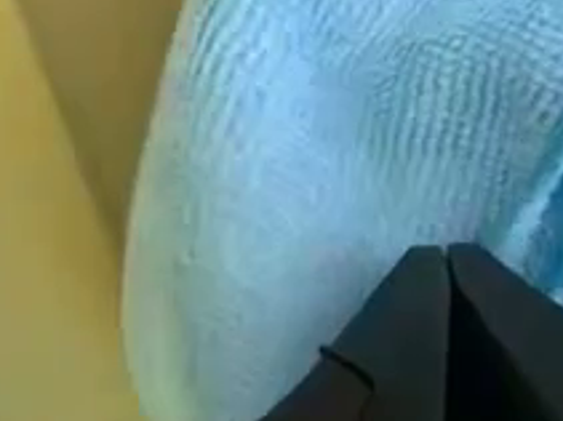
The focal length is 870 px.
What's the as-the-crow-flies distance from the spot at pixel (60, 150) to the spot at pixel (302, 411)?
1: 9 centimeters
2: 19 centimeters
Answer:
1
What's the distance from my viewpoint to the spot at pixel (388, 403)?
1: 7 centimeters
2: 14 centimeters
Answer:
1
Depth of the spot at pixel (350, 342) from the viewer?
1: 4 centimeters
2: 8 centimeters
Answer:
2
Which is the far one, the spot at pixel (60, 139) or the spot at pixel (302, 411)?
1: the spot at pixel (60, 139)
2: the spot at pixel (302, 411)
Answer:
1
